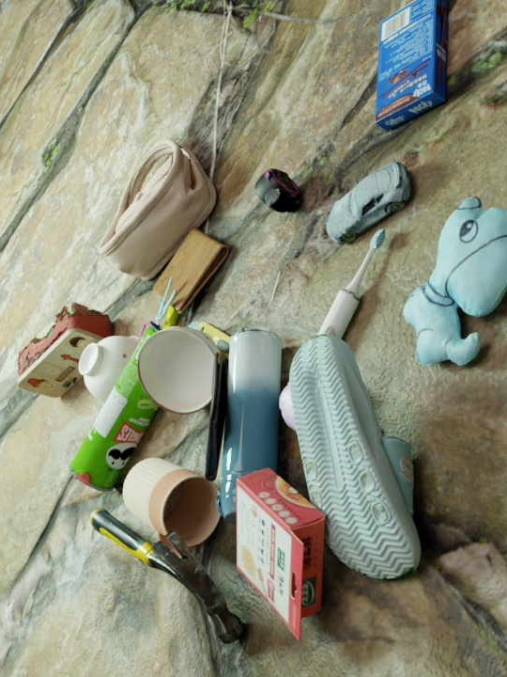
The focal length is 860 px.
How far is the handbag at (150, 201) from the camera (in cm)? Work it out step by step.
Edge pixels: (198, 159), (112, 264)
True size parallel to the image plane ≈ 21.4 cm
Size in the image = √((198 − 112)² + (264 − 159)²) = 136 px
Depth = focal length × true size ÷ size in the image = 860 × 21.4 ÷ 136 = 135.3 cm
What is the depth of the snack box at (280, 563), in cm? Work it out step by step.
Edge pixels: (293, 487), (293, 634)
True size parallel to the image plane ≈ 14.5 cm
Size in the image = 634 − 487 = 147 px
Depth = focal length × true size ÷ size in the image = 860 × 14.5 ÷ 147 = 84.8 cm
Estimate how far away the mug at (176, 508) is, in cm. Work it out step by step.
Edge pixels: (123, 481), (218, 523)
True size parallel to the image plane ≈ 12.5 cm
Size in the image = √((218 − 123)² + (523 − 481)²) = 104 px
Depth = focal length × true size ÷ size in the image = 860 × 12.5 ÷ 104 = 103.4 cm
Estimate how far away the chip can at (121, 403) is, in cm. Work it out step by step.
Edge pixels: (157, 325), (75, 477)
True size parallel to the image plane ≈ 23.8 cm
Size in the image = √((157 − 75)² + (477 − 325)²) = 173 px
Depth = focal length × true size ÷ size in the image = 860 × 23.8 ÷ 173 = 118.3 cm
